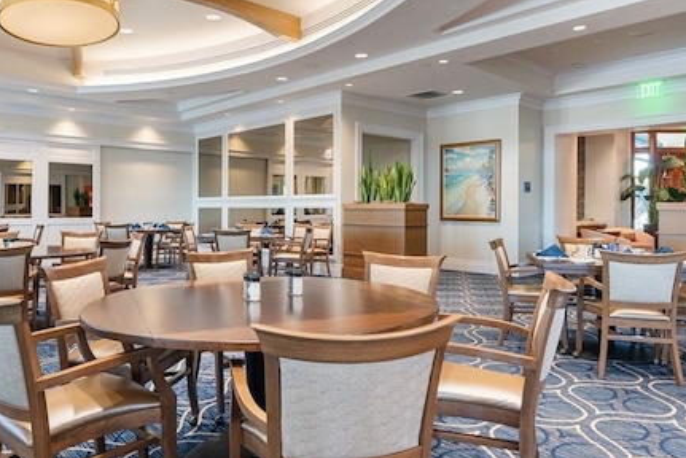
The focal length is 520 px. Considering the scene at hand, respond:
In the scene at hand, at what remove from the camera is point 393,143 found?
9.96m

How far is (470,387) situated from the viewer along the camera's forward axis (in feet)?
6.91

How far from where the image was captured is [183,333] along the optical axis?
5.71 feet

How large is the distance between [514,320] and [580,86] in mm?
5103

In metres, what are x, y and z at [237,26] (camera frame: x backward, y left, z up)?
(-7.32, 1.52, 2.92)

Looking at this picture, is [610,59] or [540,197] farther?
[540,197]

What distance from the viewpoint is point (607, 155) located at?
1305 cm

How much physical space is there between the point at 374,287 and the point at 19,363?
1694mm

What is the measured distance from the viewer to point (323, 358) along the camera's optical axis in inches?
49.9

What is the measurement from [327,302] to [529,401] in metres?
0.88

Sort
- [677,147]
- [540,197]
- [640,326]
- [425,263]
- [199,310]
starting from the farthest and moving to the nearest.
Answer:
[677,147] > [540,197] > [640,326] > [425,263] > [199,310]

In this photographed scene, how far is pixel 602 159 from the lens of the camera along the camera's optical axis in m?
13.1

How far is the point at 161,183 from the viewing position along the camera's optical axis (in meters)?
11.5

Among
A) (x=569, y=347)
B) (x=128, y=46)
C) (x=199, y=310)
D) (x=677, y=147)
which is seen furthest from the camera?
(x=677, y=147)

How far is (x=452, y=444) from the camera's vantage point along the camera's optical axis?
2804 millimetres

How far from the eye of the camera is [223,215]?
11.1 meters

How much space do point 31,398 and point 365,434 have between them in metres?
1.06

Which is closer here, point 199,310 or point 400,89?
point 199,310

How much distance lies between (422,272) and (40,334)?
2091 mm

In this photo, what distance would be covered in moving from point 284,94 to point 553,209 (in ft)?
17.0

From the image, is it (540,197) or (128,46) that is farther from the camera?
(540,197)

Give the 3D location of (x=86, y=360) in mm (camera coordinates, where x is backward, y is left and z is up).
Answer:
(-2253, 1142, -584)

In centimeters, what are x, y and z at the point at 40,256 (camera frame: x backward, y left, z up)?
(-419, 254, -23)
